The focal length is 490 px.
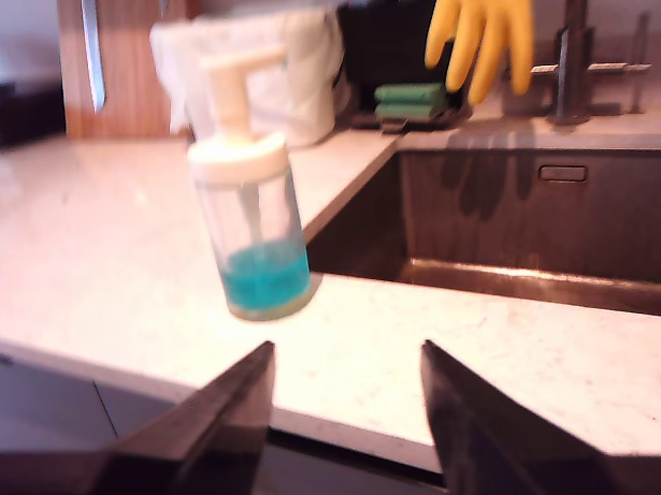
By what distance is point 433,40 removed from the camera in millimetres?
543

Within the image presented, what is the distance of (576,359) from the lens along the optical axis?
26.2cm

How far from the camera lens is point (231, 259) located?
1.007ft

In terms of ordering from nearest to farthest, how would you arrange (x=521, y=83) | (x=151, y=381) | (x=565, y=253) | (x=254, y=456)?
(x=254, y=456) → (x=151, y=381) → (x=521, y=83) → (x=565, y=253)

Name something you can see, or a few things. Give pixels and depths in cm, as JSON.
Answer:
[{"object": "dispenser", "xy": [249, 219], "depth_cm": 29.3}, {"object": "sink", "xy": [505, 223], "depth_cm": 70.7}]

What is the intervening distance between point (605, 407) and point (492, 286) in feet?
1.613

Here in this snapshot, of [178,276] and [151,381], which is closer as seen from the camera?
[151,381]

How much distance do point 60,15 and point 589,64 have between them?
85.5 cm

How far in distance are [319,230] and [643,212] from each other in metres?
0.434

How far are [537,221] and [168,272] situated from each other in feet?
1.683

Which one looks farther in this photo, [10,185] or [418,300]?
[10,185]

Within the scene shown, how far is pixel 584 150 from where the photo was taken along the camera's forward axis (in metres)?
0.620

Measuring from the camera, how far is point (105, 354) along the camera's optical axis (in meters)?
0.315

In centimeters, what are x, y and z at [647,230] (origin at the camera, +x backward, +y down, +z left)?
(-63.2, -2.2, -41.2)

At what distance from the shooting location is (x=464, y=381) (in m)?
0.104

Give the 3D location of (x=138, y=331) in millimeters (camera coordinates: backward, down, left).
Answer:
(-334, 57, 130)

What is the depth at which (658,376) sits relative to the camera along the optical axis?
9.62 inches

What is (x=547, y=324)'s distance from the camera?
29.0 cm
